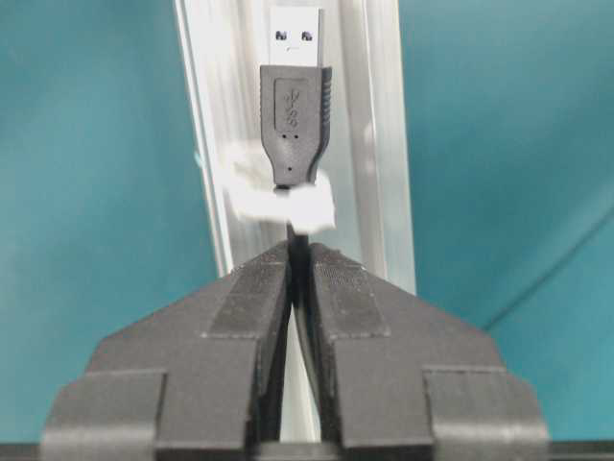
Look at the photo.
**Question:** The silver rail at (380, 143) is how far from the camera?
**Answer:** 7.5 in.

**Question:** How far back from the lens is pixel (17, 211)?
**Answer:** 7.4 in.

**Question:** Please compare pixel (367, 343) and pixel (91, 55) and say which is nearer to the camera.
**Answer:** Pixel (367, 343).

**Question:** Estimate how far from the lens pixel (578, 163) is.
**Answer:** 9.6 in.

**Question:** Is the separation between pixel (477, 226) and the camera under 20 in?
**Answer:** Yes.

**Question:** Depth to pixel (218, 92), please.
**Answer:** 6.8 in.

